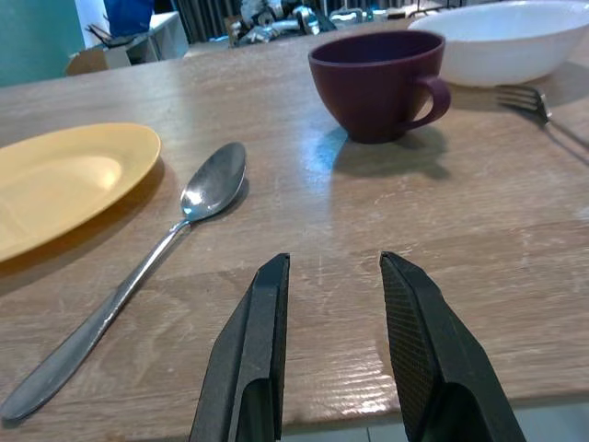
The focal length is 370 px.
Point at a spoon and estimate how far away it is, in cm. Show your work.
Pixel: (174, 230)
Edge pixels: (18, 422), (245, 151)
Apparent size = √((245 − 18)² + (422 − 151)²) = 354 px
Real size ≈ 19.5 cm
Distance = focal length × real size / apparent size = 370 × 19.5 / 354 = 20.4 cm
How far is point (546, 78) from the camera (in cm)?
31.4
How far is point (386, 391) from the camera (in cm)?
13.0
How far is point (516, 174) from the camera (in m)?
0.218
